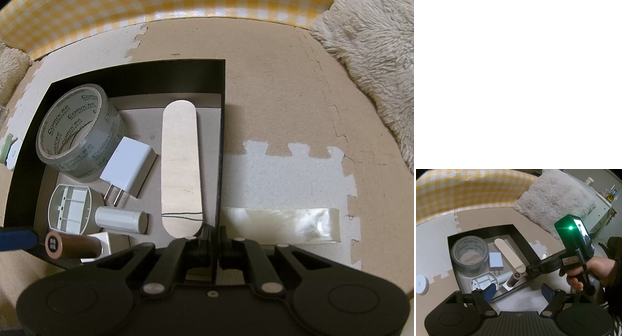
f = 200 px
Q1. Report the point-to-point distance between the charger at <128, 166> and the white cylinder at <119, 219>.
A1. 4.6 cm

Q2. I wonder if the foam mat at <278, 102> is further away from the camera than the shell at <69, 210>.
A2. yep

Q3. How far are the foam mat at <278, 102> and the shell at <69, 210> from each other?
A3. 25.5 cm

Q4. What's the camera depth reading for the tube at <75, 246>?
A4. 9.7 cm

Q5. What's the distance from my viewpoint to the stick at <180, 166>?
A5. 17.3 cm

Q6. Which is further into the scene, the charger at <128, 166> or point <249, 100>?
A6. point <249, 100>

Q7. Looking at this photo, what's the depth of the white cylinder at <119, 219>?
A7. 15.1 cm

